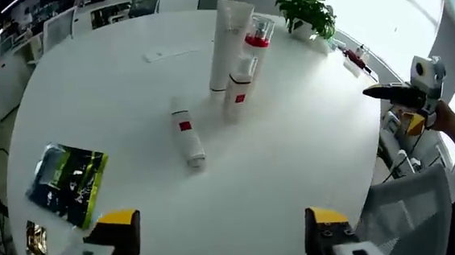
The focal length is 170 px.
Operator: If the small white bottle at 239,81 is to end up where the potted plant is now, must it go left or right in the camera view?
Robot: right
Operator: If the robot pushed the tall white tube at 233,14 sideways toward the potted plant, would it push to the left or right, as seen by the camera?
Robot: right
